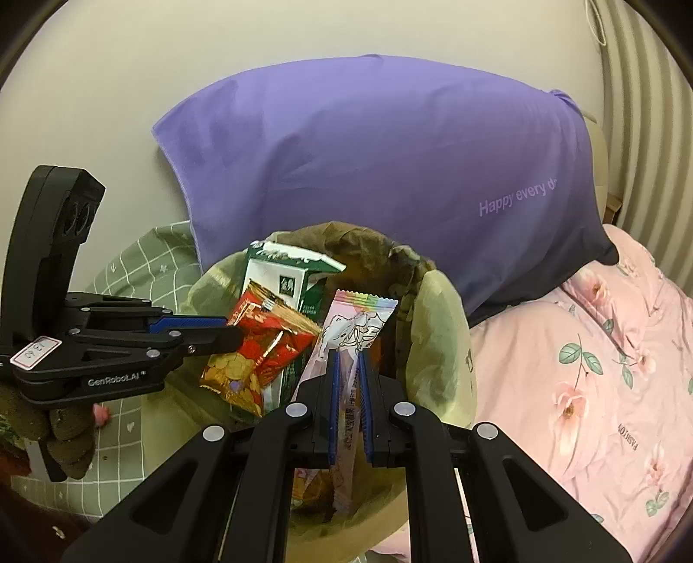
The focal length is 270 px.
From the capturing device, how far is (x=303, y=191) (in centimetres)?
29.7

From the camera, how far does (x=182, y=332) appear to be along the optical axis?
0.131 meters

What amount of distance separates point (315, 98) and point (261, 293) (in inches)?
10.10

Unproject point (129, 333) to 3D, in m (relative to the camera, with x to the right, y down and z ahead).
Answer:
(-0.111, 0.021, 0.103)

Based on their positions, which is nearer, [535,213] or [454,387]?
[454,387]

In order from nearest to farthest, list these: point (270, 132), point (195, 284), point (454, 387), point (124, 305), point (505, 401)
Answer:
1. point (454, 387)
2. point (124, 305)
3. point (195, 284)
4. point (270, 132)
5. point (505, 401)

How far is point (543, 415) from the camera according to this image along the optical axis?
30.8 cm

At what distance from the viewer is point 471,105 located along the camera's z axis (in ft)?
1.077

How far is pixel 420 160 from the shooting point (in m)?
0.329

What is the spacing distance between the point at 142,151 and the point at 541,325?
0.787m

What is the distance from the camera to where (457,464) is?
65 mm

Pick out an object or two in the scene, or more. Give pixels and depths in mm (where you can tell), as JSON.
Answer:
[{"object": "pink floral quilt", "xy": [607, 381]}, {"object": "pink candy wrapper", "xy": [359, 320], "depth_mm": 135}, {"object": "bag", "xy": [438, 346], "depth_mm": 118}, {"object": "red wrapper", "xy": [264, 341], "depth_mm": 163}, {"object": "purple pillow", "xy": [390, 173], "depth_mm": 322}]

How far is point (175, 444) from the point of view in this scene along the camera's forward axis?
4.98 inches

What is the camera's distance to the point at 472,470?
0.059 metres

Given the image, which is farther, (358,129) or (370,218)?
(370,218)

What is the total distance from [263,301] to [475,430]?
15.3 centimetres

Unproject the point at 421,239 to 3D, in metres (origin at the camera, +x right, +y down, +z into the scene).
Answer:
(0.113, -0.078, 0.388)

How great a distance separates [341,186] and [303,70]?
7.58 inches
